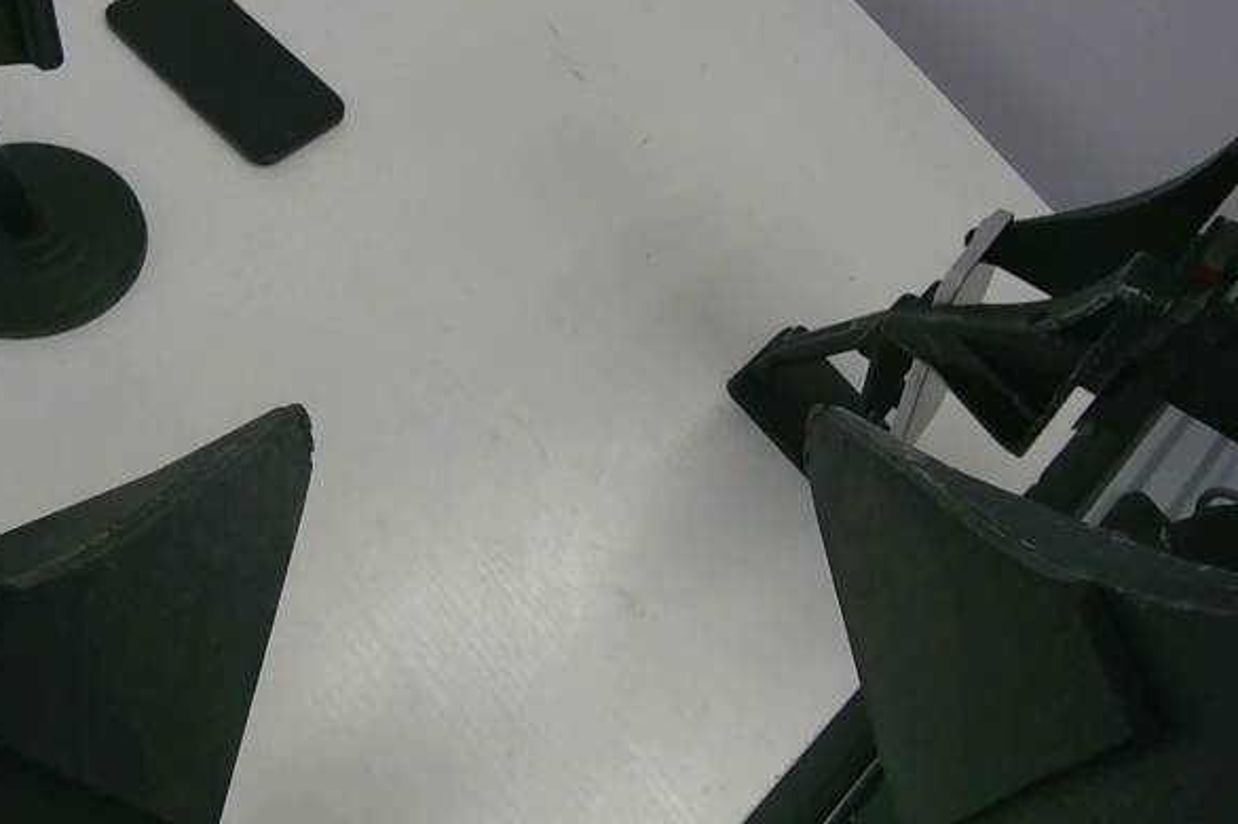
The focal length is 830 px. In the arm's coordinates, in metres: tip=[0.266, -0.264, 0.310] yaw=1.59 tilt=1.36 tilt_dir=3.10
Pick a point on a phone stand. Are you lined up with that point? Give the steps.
Phone stand: pixel (24, 237)
Spot straight below the gripper: (395, 628)
Offset right in the picture ≈ -0.206 m
Offset up in the picture ≈ 0.177 m
Picture right, in the arm's axes = (cos(yaw), sin(yaw)) = (cos(1.59), sin(1.59)) = (-0.019, 1.000)
Picture up, in the arm's axes = (-sin(yaw), cos(yaw)) = (-1.000, -0.019)
Move = offset right × picture right + offset up × picture up = -0.206 × (-0.019, 1.000) + 0.177 × (-1.000, -0.019) = (-0.173, -0.209) m
Goal = tip + move = (0.266, -0.264) + (-0.173, -0.209) = (0.093, -0.473) m
Length of the move = √((-0.173)² + (-0.209)²) = 0.271 m
Lined up (within 0.02 m)? 0.271 ≥ 0.02, so no
